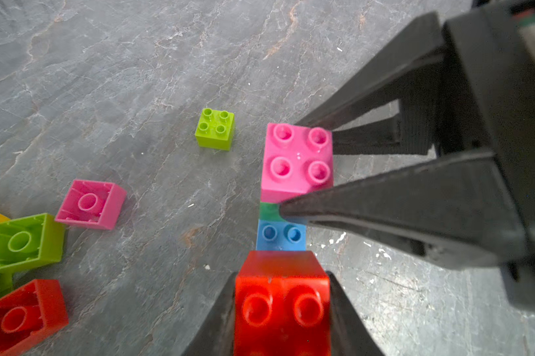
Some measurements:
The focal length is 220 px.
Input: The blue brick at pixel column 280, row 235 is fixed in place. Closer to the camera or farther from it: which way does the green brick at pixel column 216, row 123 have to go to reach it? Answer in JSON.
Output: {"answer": "closer"}
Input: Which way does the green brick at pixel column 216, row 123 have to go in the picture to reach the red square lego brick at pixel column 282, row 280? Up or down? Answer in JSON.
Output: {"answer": "down"}
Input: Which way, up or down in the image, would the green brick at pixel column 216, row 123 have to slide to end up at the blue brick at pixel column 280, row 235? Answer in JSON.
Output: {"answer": "down"}
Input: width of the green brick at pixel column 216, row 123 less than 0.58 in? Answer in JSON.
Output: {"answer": false}
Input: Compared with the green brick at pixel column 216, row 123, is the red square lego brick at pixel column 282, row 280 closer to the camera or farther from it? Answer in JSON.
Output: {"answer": "closer"}
